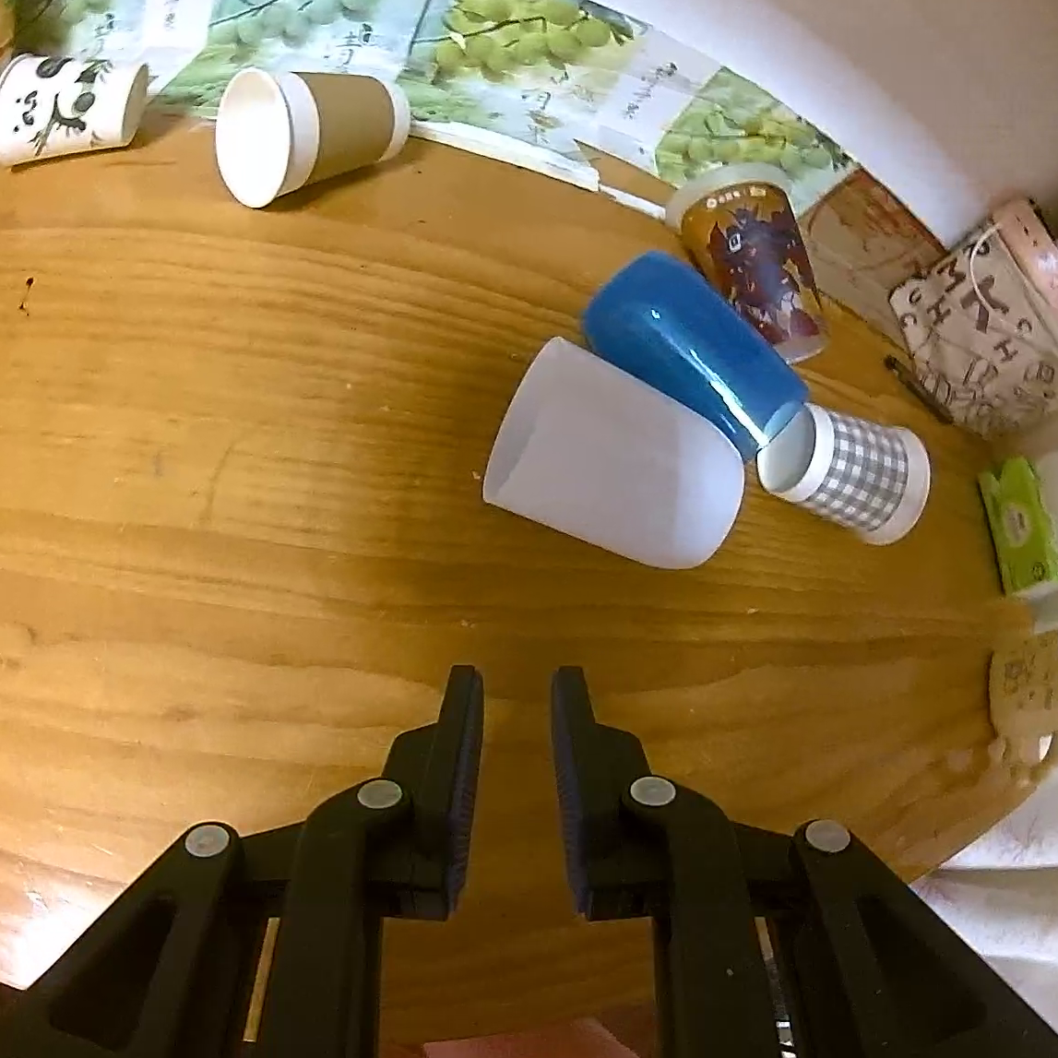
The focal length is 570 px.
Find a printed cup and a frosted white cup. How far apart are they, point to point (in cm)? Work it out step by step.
Printed cup: pixel (290, 132), depth: about 17.9 cm
Frosted white cup: pixel (597, 457), depth: about 18.3 cm
Difference in the image plane: about 18.8 cm
Depth difference = 18.3 - 17.9 = 0.4 cm
Total distance = sqrt(difference in the image plane^2 + depth difference^2) = sqrt(18.8^2 + 0.4^2) = 18.8 cm
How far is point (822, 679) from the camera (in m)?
0.265
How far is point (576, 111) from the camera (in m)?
0.339
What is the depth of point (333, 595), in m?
0.189
